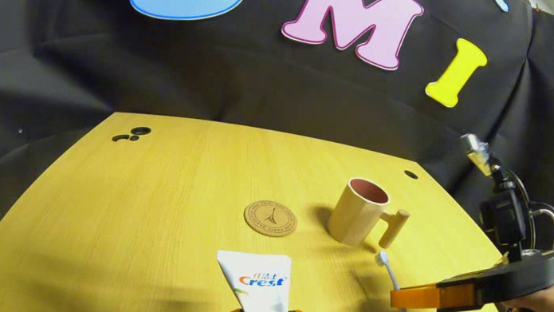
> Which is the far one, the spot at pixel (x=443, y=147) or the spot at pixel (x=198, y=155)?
The spot at pixel (x=443, y=147)
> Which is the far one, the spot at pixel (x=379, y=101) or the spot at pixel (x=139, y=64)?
The spot at pixel (x=379, y=101)
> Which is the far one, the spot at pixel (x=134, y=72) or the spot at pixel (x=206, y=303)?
The spot at pixel (x=134, y=72)
